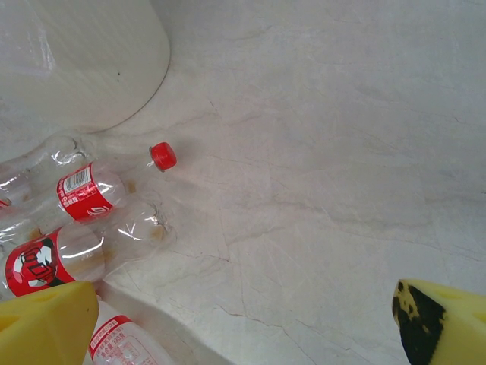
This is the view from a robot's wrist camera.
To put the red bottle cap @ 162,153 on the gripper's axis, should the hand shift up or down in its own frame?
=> Down
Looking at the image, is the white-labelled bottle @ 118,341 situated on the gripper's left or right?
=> Left
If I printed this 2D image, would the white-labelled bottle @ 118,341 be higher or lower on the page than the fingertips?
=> Lower
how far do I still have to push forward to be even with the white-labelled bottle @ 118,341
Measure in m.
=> 0.11 metres
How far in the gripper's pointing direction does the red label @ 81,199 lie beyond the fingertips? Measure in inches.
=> 8 inches
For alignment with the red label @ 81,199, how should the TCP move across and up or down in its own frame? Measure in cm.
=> Left by 17 centimetres, then down by 9 centimetres
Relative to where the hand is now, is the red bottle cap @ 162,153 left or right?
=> Left
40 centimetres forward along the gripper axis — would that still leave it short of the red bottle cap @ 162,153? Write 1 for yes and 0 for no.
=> 0
